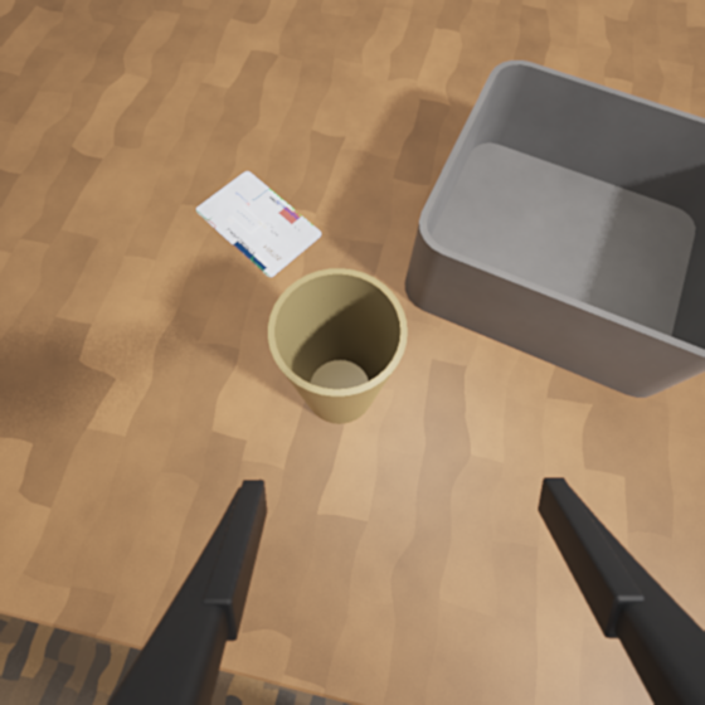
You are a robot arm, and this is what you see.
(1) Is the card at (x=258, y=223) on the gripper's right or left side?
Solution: It's left for the card at (x=258, y=223).
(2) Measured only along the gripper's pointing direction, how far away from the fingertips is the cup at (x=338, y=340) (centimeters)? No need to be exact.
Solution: Looks like 18 cm.
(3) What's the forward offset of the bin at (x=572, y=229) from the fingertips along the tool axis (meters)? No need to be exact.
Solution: That'd be 0.27 m.
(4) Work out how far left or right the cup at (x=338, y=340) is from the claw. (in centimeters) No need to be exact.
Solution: Around 2 cm left.
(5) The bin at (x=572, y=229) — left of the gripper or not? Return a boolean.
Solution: False
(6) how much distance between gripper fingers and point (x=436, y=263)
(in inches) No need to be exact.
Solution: Close to 7 in.
